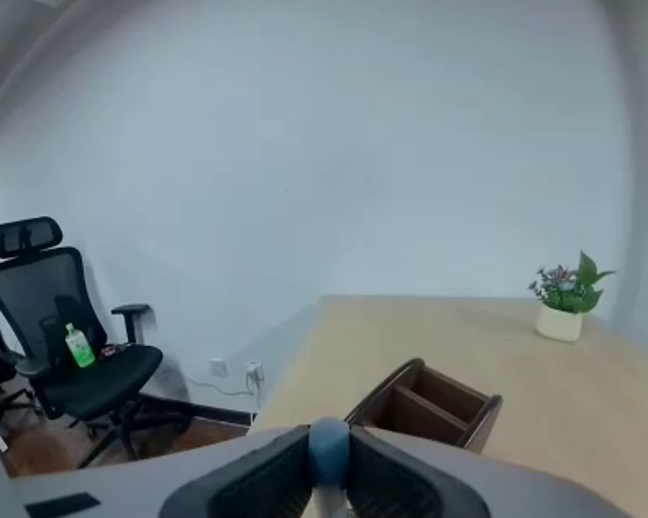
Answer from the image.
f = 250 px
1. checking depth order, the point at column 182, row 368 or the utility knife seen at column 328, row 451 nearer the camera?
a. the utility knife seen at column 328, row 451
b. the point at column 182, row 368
a.
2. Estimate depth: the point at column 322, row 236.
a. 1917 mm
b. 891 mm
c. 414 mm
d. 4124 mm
b.
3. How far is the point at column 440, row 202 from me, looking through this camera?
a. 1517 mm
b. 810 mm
b.
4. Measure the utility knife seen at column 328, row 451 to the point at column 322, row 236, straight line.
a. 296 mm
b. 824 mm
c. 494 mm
b.
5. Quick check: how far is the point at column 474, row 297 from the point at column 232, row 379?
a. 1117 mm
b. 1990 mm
a.
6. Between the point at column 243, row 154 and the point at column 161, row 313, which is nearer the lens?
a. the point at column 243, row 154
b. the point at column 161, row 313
a.
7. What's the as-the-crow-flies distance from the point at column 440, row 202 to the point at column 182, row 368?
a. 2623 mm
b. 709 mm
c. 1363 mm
c.
